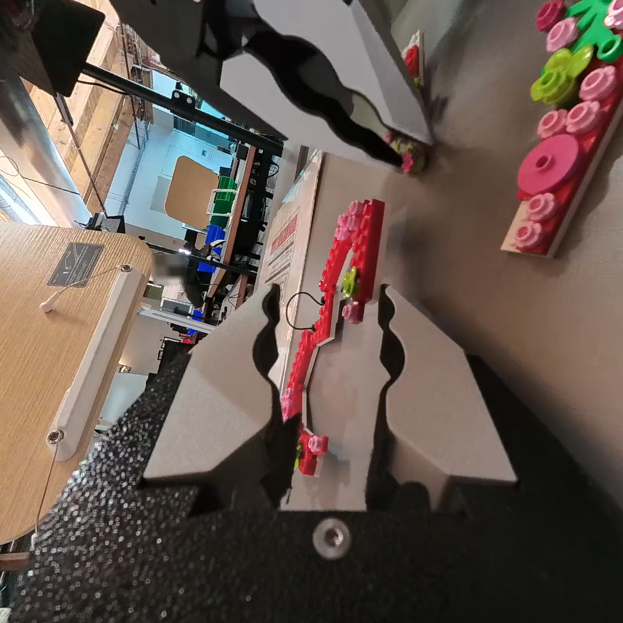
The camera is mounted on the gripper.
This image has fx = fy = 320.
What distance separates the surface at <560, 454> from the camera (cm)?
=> Approximately 6.3 cm.
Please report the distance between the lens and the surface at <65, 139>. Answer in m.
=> It's roughly 5.015 m from the lens.
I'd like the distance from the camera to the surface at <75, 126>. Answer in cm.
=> I'd estimate 517.6 cm.
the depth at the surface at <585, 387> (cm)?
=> I'd estimate 7.4 cm.
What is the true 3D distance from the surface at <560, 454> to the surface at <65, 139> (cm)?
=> Just about 671.3 cm.
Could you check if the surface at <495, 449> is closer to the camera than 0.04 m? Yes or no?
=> No.
